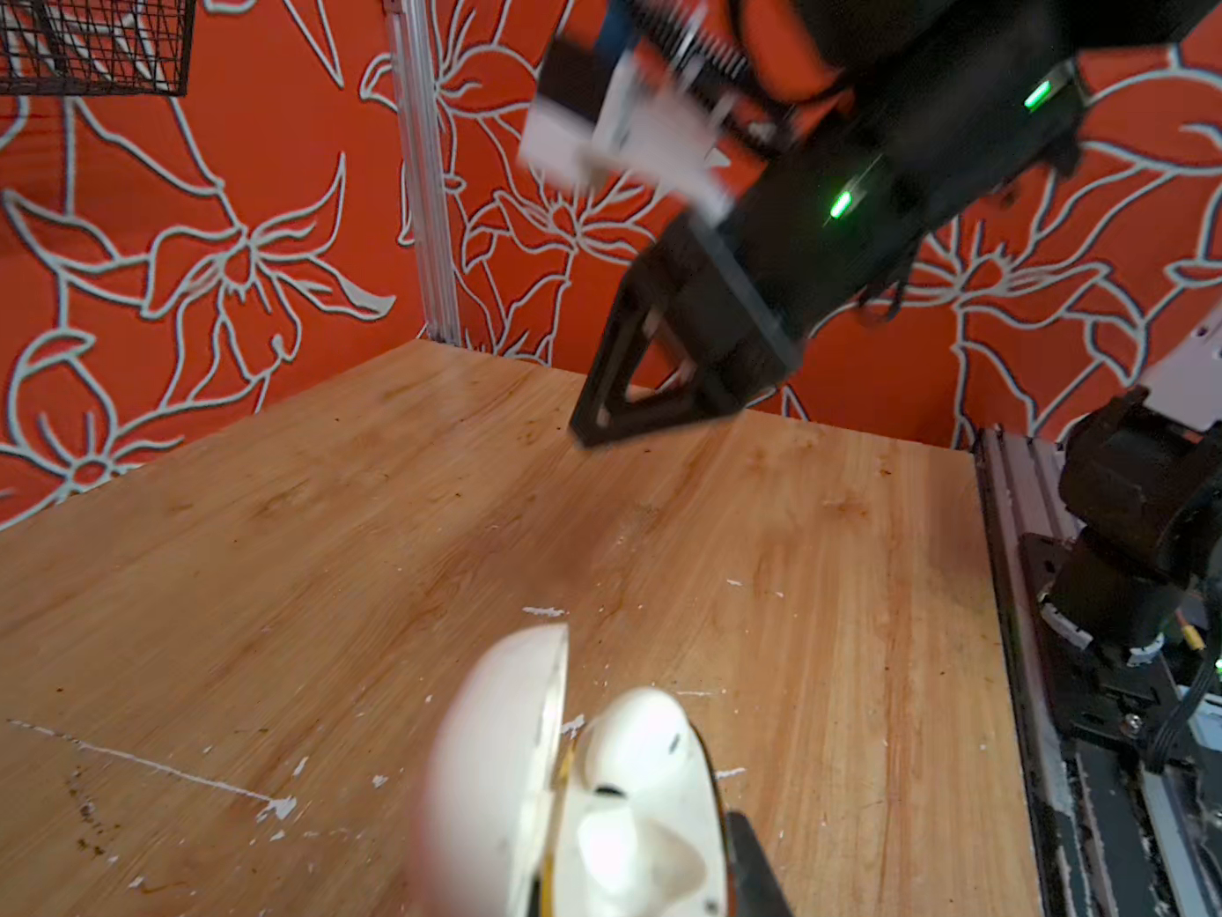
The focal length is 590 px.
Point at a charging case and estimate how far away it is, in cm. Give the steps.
Position in the image: (622, 853)
Edges: (412, 840), (725, 840)
Span in the image = 725 - 412 = 313 px
Actual span ≈ 3.6 cm
Depth = focal length × actual span / span in the image = 590 × 3.6 / 313 = 6.8 cm
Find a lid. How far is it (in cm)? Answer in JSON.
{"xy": [482, 805], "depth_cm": 6.7}
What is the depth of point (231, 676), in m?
0.346
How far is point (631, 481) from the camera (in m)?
0.542
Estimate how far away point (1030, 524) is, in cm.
51.2
